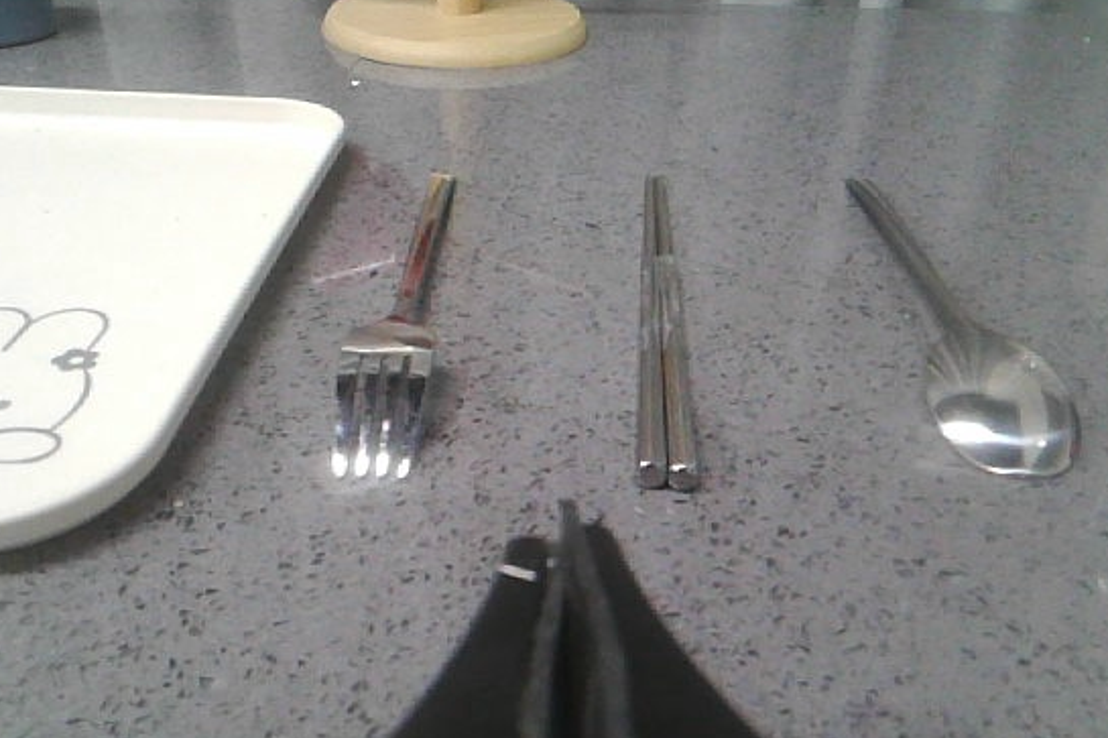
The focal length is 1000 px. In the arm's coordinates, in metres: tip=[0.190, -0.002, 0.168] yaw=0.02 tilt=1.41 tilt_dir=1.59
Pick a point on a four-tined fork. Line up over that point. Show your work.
Four-tined fork: at (395, 348)
Where the gripper would land: below the image
Error right in the image ≈ -0.043 m
Error up in the image ≈ 0.132 m
Image right, in the arm's axes = (cos(yaw), sin(yaw)) = (cos(0.02), sin(0.02)) = (1.000, 0.020)
Image up, in the arm's axes = (-sin(yaw), cos(yaw)) = (-0.020, 1.000)
Move = error right · image right + error up · image up = -0.043 · (1.000, 0.020) + 0.132 · (-0.020, 1.000) = (-0.046, 0.131) m
Goal = tip + move = (0.190, -0.002) + (-0.046, 0.131) = (0.144, 0.129) m
Length of the move = √((-0.046)² + 0.131²) = 0.139 m
Lined up before the move (within 0.02 m)? 0.139 ≥ 0.02, so no
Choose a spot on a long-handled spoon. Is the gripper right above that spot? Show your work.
Long-handled spoon: at (966, 348)
Where the gripper would land: below the image
Error right in the image ≈ 0.115 m
Error up in the image ≈ 0.167 m
Image right, in the arm's axes = (cos(yaw), sin(yaw)) = (cos(0.02), sin(0.02)) = (1.000, 0.020)
Image up, in the arm's axes = (-sin(yaw), cos(yaw)) = (-0.020, 1.000)
Move = error right · image right + error up · image up = 0.115 · (1.000, 0.020) + 0.167 · (-0.020, 1.000) = (0.112, 0.169) m
Goal = tip + move = (0.190, -0.002) + (0.112, 0.169) = (0.302, 0.167) m
Length of the move = √(0.112² + 0.169²) = 0.203 m
Lined up (within 0.02 m)? 0.203 ≥ 0.02, so no
